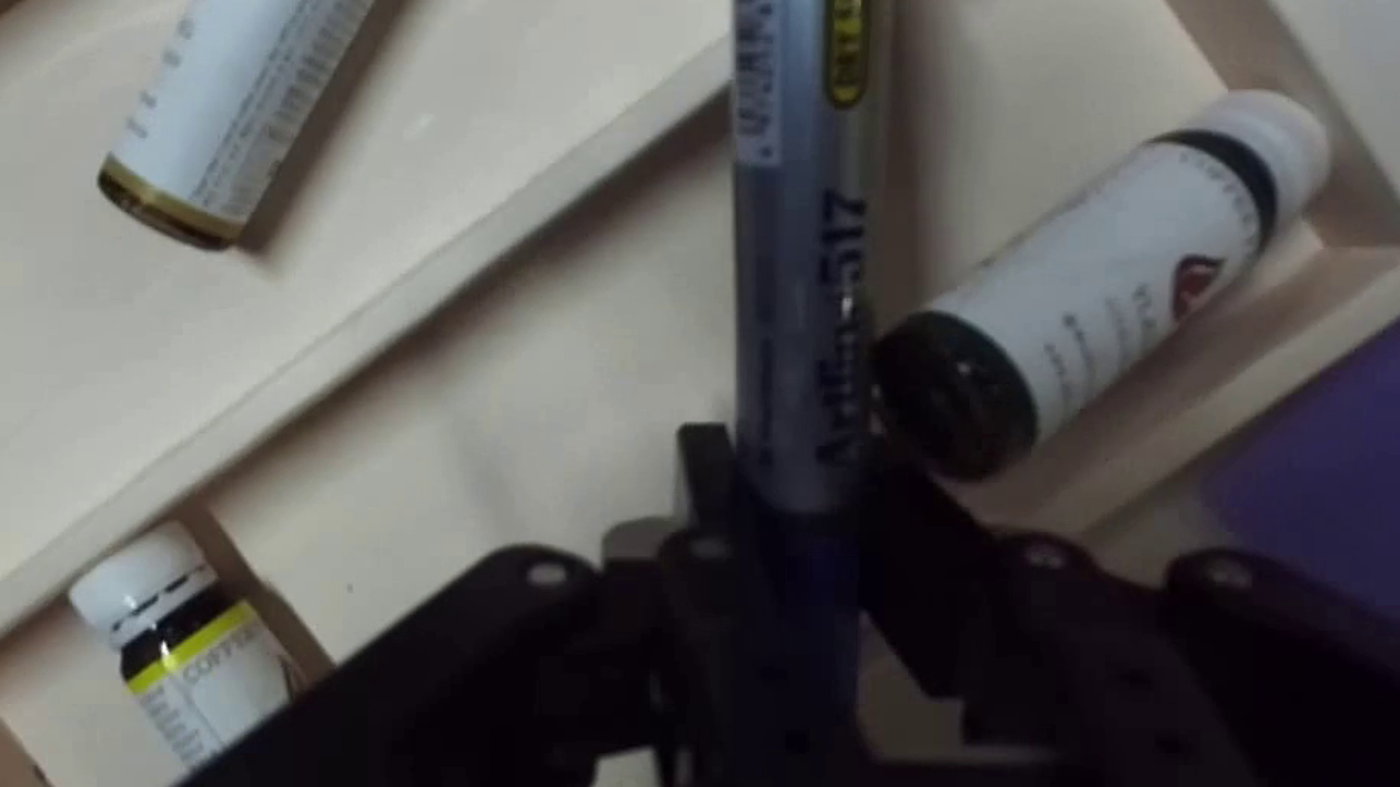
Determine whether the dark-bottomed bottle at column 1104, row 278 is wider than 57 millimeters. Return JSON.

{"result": false}

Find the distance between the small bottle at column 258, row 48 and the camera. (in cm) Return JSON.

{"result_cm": 17.9}

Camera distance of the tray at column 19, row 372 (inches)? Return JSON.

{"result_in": 8.1}

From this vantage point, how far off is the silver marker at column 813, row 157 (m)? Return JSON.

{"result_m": 0.129}

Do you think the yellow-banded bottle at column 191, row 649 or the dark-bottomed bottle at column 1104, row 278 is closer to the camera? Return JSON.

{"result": "dark-bottomed bottle"}

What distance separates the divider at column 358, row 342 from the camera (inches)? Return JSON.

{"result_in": 7.6}

